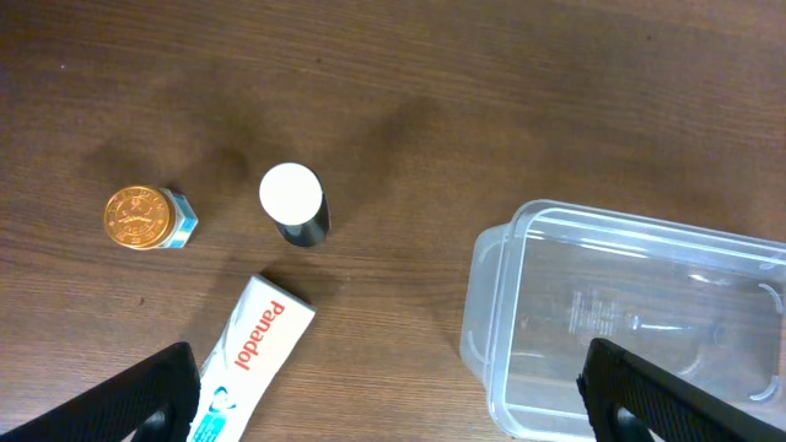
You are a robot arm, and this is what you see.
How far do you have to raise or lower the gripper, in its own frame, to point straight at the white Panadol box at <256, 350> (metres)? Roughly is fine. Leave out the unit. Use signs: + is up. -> -0.12
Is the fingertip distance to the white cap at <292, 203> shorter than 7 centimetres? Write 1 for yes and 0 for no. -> 0
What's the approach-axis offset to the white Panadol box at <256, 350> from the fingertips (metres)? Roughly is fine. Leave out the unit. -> 0.13
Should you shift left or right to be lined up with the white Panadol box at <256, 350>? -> left
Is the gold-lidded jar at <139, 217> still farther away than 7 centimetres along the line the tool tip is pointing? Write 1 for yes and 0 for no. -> 1
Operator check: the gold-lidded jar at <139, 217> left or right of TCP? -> left
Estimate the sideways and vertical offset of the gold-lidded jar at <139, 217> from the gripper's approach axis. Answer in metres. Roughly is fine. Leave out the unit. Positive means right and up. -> [-0.16, -0.03]
